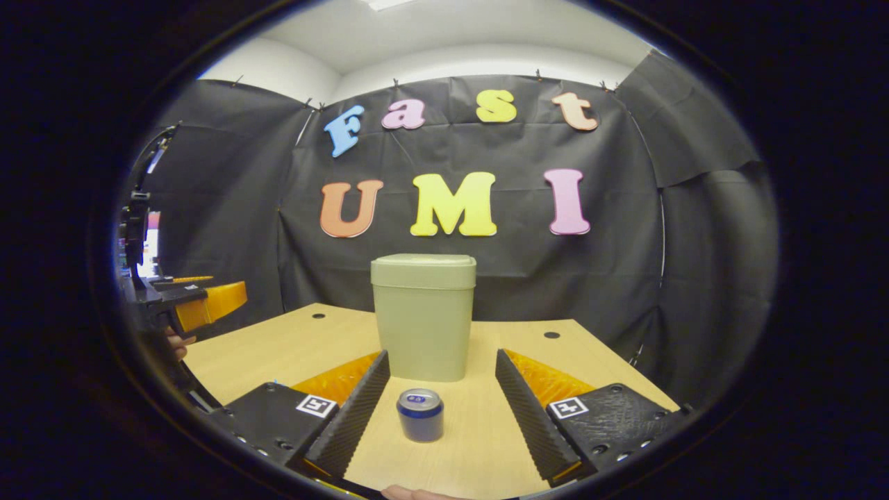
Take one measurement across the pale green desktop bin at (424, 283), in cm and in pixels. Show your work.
Actual size ≈ 18.4 cm
Edge pixels: (376, 316), (471, 318)
Apparent size = √((471 − 376)² + (318 − 316)²) = 95 px
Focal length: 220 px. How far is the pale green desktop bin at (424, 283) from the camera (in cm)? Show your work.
Distance from the camera = focal length × actual size ÷ apparent size = 220 × 18.4 ÷ 95 = 42.6 cm
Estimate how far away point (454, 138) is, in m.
0.872
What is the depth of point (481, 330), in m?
0.753
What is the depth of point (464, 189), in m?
0.875
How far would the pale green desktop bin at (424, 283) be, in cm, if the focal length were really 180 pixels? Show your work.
Distance from the camera = focal length × actual size ÷ apparent size = 180 × 18.4 ÷ 95 = 34.9 cm
